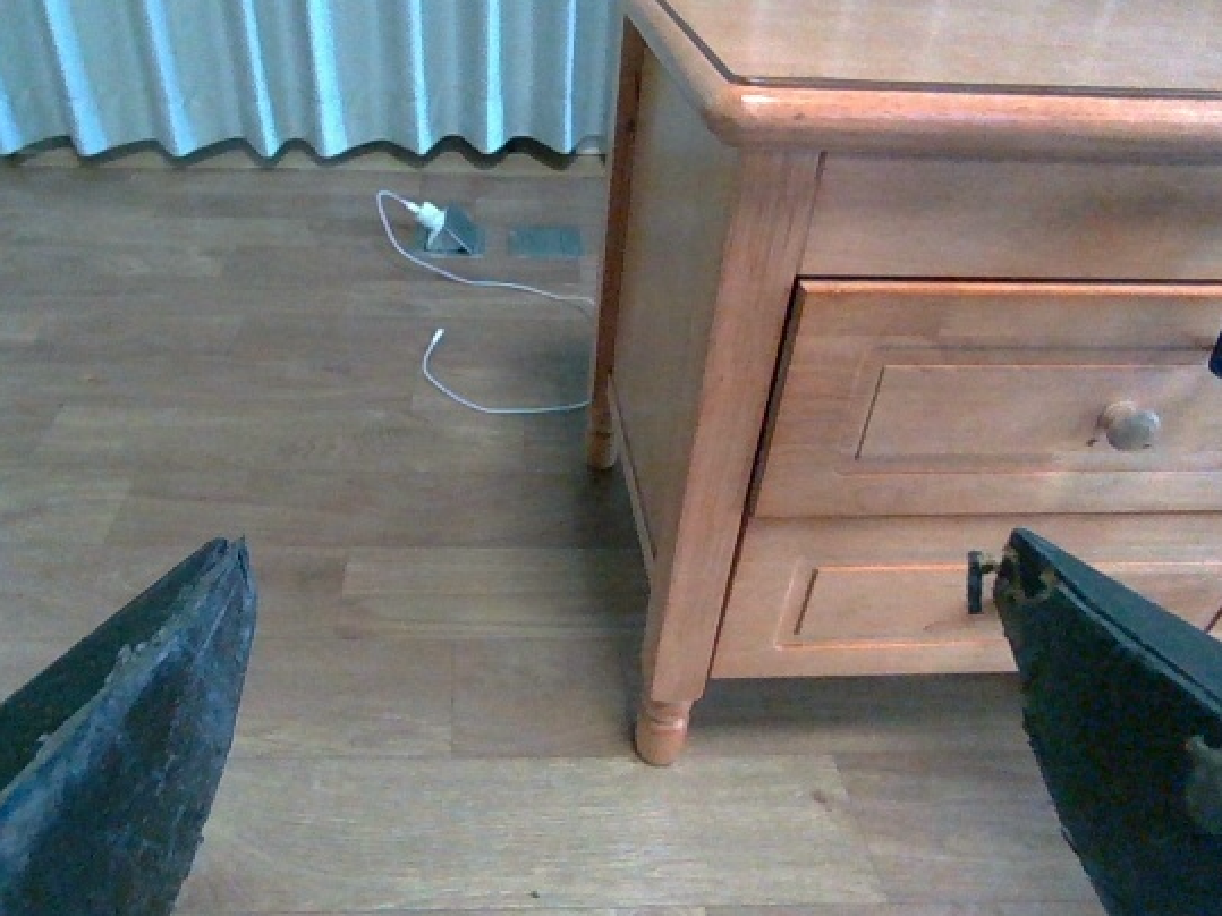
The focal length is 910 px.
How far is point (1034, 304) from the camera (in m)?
0.44
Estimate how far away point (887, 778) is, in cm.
66.7
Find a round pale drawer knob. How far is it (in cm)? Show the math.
Location: (1130, 427)
Edges: (1102, 426), (1159, 426)
Apparent size = 1159 - 1102 = 57 px
Real size ≈ 3.0 cm
Depth = focal length × real size / apparent size = 910 × 3.0 / 57 = 47.9 cm
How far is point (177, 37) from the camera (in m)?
1.56
